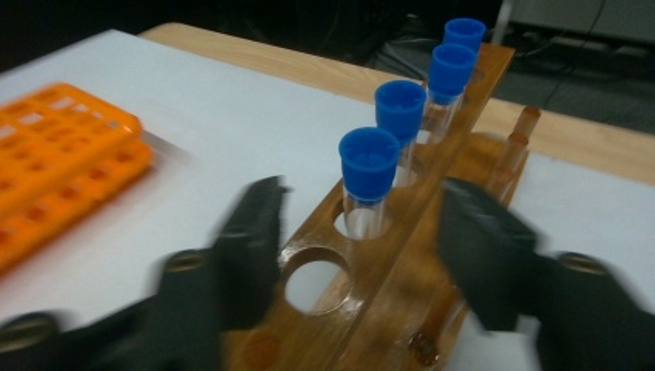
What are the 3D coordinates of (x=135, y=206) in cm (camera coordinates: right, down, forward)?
(-14.5, 1.6, 25.2)

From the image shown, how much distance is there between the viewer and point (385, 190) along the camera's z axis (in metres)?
0.087

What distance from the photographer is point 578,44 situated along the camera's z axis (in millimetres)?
1652

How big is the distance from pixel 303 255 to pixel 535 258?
0.072 metres

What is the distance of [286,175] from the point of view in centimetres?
26.5

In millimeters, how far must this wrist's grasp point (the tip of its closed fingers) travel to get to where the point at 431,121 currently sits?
60

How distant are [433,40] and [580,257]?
195.9 centimetres

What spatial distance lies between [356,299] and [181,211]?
185 millimetres

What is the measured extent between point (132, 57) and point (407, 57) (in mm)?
1487

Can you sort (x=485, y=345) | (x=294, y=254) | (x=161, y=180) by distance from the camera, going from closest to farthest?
(x=294, y=254) → (x=485, y=345) → (x=161, y=180)

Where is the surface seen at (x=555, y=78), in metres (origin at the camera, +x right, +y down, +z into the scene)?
(1.016, -0.474, 1.480)

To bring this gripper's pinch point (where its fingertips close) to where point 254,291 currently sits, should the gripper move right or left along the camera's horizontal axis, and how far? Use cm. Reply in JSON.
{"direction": "left", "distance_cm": 2.4}

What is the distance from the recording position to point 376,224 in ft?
0.369

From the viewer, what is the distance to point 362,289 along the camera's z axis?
105mm

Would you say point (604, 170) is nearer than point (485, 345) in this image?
No

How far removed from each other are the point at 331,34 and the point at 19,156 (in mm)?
1386

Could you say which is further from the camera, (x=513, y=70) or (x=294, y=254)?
(x=513, y=70)

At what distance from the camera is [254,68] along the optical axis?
1.426ft

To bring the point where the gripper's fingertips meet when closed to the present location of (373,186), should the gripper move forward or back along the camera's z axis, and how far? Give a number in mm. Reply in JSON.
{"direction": "back", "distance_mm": 26}

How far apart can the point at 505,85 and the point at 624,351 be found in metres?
1.663

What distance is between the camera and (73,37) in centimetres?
95.7

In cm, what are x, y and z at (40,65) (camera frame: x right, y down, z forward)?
(-37.5, -15.6, 43.7)

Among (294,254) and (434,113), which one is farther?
(434,113)

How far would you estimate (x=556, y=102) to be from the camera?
135.8 cm

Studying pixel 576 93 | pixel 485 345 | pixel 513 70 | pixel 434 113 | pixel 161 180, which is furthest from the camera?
pixel 513 70

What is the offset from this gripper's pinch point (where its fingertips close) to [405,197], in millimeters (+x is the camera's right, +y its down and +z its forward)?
(22, -2, 18)

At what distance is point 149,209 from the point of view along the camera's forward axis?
24.9 cm
